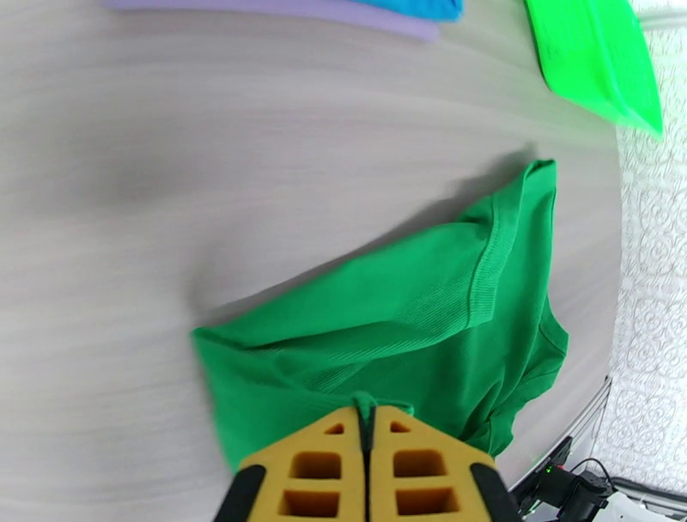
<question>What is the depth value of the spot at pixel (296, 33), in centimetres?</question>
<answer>About 18.2 cm.</answer>
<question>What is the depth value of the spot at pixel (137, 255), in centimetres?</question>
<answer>About 15.1 cm.</answer>
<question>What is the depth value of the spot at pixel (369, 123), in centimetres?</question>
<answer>About 21.5 cm.</answer>
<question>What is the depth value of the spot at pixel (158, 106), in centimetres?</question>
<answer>About 14.8 cm.</answer>
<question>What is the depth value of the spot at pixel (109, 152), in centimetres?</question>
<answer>About 13.7 cm.</answer>
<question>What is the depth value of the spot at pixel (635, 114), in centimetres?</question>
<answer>About 25.6 cm.</answer>
